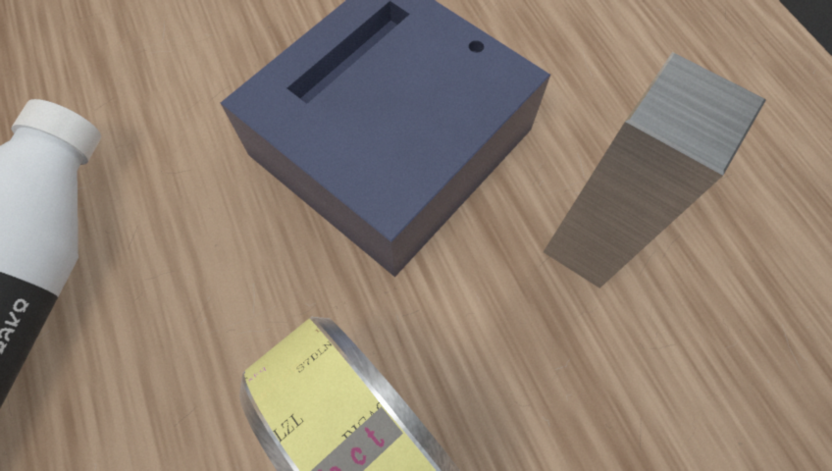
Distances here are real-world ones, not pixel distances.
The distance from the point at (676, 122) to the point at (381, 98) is 119mm.
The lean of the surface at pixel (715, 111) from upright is 90°.
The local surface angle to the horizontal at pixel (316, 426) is 11°.
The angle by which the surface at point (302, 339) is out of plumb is 40°.
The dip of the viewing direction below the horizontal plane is 67°.
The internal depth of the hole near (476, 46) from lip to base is 7mm.
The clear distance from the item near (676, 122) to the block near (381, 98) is 41mm.
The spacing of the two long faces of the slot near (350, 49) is 12mm.
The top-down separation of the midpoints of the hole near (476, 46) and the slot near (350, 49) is 56mm.
